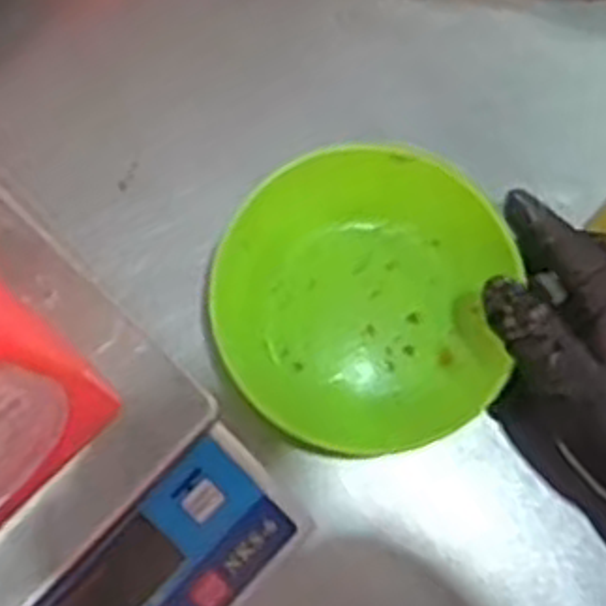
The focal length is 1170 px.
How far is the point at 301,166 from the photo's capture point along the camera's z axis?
0.520 metres

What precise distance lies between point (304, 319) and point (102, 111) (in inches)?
5.73

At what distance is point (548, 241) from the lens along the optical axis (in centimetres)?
51.0

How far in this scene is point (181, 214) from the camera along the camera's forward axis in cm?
56.8

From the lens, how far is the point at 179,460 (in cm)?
47.1

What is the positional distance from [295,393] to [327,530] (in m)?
0.062

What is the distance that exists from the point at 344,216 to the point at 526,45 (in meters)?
0.142

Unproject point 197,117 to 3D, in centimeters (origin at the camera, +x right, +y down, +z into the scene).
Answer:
(-5.2, -9.2, 57.4)

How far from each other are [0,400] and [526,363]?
21.1 centimetres

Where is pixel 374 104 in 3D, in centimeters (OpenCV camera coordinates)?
(3.5, -9.9, 58.1)

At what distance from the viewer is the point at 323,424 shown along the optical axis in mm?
532

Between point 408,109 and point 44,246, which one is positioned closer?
point 44,246

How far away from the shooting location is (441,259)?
0.543 m

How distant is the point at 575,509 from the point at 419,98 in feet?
0.683

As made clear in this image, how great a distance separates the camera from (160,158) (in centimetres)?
56.8

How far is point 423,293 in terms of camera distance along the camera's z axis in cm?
54.3

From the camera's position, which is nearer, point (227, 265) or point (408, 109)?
point (227, 265)

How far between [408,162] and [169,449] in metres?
0.165

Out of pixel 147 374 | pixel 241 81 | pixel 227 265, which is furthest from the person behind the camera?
pixel 241 81

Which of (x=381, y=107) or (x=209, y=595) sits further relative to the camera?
(x=381, y=107)

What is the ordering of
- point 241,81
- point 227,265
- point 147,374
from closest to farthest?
point 147,374 < point 227,265 < point 241,81

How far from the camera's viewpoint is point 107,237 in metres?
0.560

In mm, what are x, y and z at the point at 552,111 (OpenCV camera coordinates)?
(123, -94, 582)
